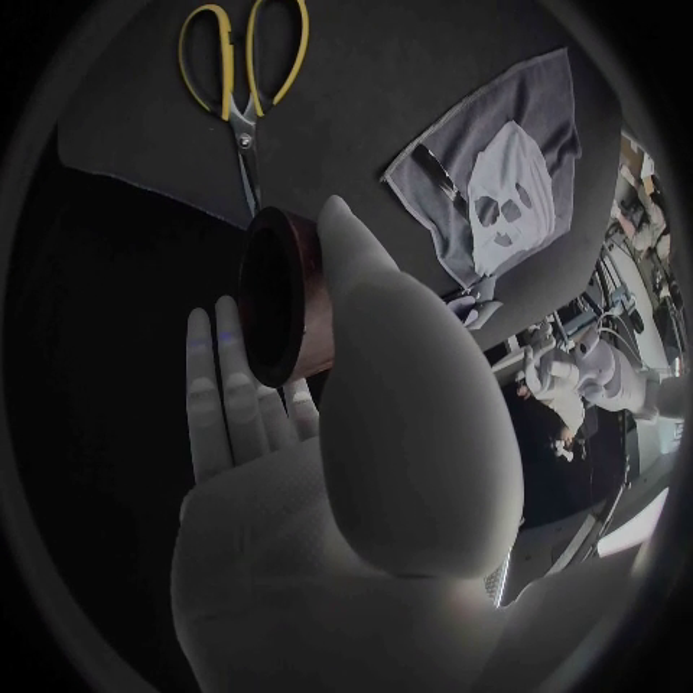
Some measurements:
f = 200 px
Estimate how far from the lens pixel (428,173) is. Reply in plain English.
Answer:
Relative to the camera, pixel (428,173) sits at a depth of 18.1cm.
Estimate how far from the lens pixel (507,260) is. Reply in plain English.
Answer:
Relative to the camera, pixel (507,260) sits at a depth of 28.8cm.
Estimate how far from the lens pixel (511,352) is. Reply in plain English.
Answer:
Relative to the camera, pixel (511,352) sits at a depth of 115.0cm.
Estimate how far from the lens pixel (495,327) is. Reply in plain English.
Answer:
Relative to the camera, pixel (495,327) sits at a depth of 51.8cm.
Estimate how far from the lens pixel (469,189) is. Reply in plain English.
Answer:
Relative to the camera, pixel (469,189) sits at a depth of 19.1cm.
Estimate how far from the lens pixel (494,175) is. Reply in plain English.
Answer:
Relative to the camera, pixel (494,175) sits at a depth of 16.9cm.
